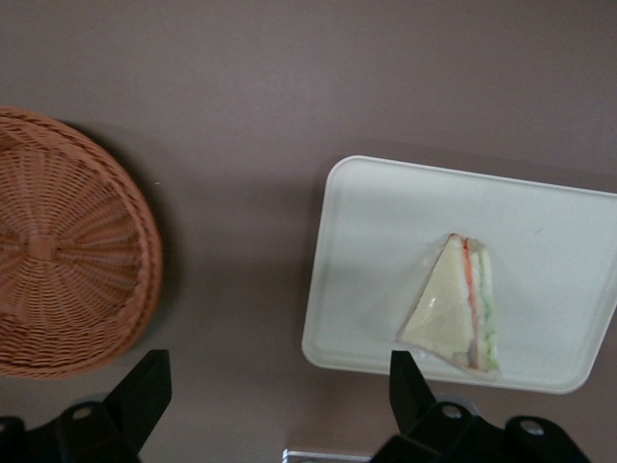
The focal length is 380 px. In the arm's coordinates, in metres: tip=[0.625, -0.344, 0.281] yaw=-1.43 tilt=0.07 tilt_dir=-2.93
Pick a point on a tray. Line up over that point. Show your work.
Tray: pixel (366, 251)
Going straight down, the gripper lands at: (297, 226)
Error right in the image ≈ 0.081 m
Error up in the image ≈ -0.032 m
Image right, in the arm's axes = (cos(yaw), sin(yaw)) = (cos(-1.43), sin(-1.43)) = (0.140, -0.990)
Image up, in the arm's axes = (-sin(yaw), cos(yaw)) = (0.990, 0.140)
Move = error right × image right + error up × image up = 0.081 × (0.140, -0.990) + (-0.032) × (0.990, 0.140) = (-0.020, -0.085) m
Goal = tip + move = (0.625, -0.344) + (-0.020, -0.085) = (0.605, -0.429) m
Distance to move = √((-0.020)² + (-0.085)²) = 0.087 m
Lined up before the move (within 0.02 m)? 0.087 ≥ 0.02, so no
